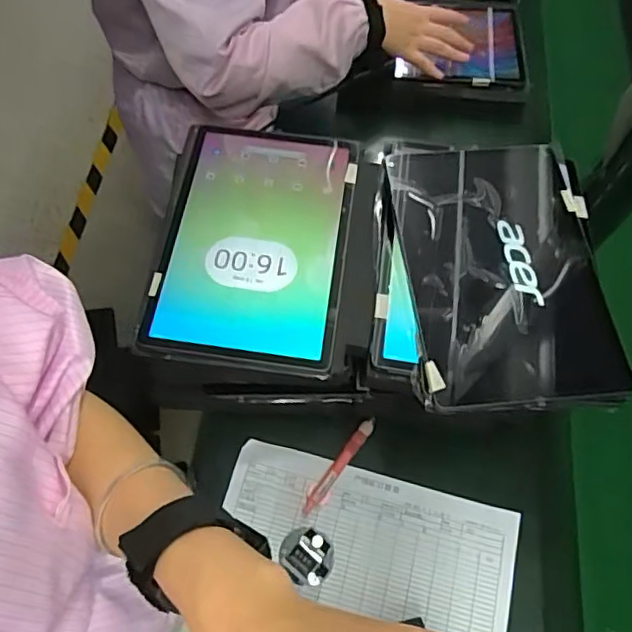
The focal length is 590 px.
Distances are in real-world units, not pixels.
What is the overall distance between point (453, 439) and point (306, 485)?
165 mm

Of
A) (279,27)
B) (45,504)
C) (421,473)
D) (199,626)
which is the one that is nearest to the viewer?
(199,626)

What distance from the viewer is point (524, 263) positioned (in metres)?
0.531

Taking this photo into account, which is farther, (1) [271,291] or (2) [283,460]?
(2) [283,460]

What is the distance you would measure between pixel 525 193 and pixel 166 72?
2.025 ft

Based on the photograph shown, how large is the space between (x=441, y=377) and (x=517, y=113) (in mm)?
555

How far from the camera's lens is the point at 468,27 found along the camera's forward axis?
0.868 metres

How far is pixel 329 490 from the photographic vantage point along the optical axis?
60.3 centimetres

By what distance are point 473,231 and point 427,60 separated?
408 millimetres

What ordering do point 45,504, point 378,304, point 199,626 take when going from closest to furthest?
point 199,626 → point 45,504 → point 378,304

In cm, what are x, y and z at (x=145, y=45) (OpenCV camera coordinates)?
(-26.0, -41.0, 89.8)

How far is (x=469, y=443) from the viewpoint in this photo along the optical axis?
24.77 inches

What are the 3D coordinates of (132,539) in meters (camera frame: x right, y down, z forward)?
(-0.088, 0.107, 0.274)

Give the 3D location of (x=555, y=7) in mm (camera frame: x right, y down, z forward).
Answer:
(583, -750, 1483)

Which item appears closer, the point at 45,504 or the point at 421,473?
the point at 45,504

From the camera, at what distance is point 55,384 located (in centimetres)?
33.1

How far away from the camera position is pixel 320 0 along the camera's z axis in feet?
2.542

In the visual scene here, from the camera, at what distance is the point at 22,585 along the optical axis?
24.1cm

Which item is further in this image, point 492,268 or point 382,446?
point 382,446

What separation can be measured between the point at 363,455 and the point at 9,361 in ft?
1.331

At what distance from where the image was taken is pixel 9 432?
10.10 inches

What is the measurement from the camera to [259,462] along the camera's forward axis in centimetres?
61.6

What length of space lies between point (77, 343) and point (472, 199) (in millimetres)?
378
